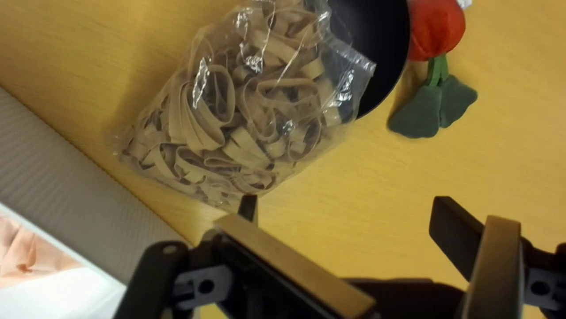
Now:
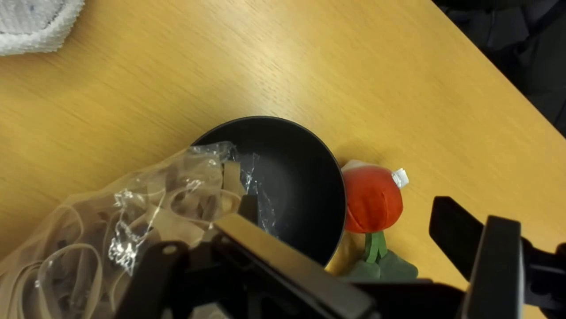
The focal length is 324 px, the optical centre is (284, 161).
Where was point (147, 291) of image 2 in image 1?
on the gripper
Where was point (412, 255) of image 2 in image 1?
[472, 81]
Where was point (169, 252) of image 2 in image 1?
on the gripper
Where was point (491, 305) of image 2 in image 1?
on the gripper
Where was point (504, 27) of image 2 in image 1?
out of view
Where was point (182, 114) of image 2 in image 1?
out of view
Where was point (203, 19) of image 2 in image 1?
out of view
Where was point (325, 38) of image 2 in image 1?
out of view
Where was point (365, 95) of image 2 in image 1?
out of view
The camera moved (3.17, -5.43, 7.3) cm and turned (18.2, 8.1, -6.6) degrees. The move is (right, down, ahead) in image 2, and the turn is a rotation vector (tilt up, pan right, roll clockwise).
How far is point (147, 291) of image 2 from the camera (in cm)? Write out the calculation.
Match in image 1: it moves with the camera, so can't triangulate
Depth by eye ≈ 8.5 cm
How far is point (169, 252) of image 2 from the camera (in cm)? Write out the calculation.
Match in image 1: it moves with the camera, so can't triangulate
Depth by eye ≈ 10.2 cm
